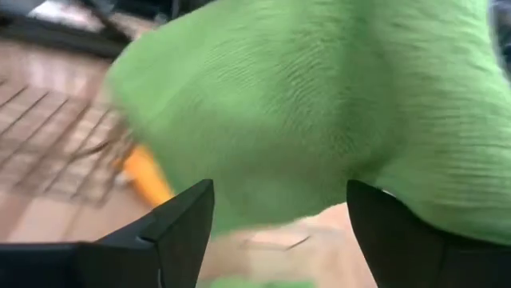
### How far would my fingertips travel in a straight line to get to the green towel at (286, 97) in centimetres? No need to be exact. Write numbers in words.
four centimetres

